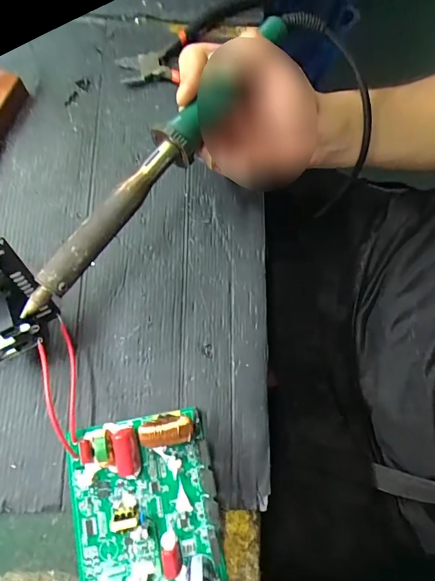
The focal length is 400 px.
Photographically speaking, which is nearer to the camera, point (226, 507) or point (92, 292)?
point (226, 507)

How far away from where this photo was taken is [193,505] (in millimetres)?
280

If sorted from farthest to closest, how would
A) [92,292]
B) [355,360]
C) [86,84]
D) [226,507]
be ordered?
[355,360] > [86,84] > [92,292] > [226,507]

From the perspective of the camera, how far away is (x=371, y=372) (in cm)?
39.5

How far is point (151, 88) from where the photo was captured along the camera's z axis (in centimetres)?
36.6

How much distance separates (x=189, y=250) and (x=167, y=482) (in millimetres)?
175

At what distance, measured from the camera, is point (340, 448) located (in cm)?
45.6

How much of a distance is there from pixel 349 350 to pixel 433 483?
137mm

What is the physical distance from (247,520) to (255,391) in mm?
89

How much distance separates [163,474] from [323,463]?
9.91 inches

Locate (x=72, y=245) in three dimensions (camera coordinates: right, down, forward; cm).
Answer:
(-8.8, -2.7, 24.4)

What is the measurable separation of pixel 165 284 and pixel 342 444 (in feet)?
0.938

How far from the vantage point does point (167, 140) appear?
10.18 inches

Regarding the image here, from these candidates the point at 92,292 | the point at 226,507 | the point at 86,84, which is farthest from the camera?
the point at 86,84

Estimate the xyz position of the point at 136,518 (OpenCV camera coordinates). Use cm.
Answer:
(-5.3, 15.0, 26.4)

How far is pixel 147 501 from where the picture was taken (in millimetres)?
279

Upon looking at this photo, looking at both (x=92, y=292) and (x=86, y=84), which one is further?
(x=86, y=84)

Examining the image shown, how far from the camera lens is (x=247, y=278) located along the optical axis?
0.326 meters

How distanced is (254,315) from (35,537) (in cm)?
21.9

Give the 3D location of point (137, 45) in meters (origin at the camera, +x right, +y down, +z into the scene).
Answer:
(-0.075, -0.229, 0.378)

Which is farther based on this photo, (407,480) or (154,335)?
(407,480)

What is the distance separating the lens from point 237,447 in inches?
11.70

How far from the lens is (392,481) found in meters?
0.384
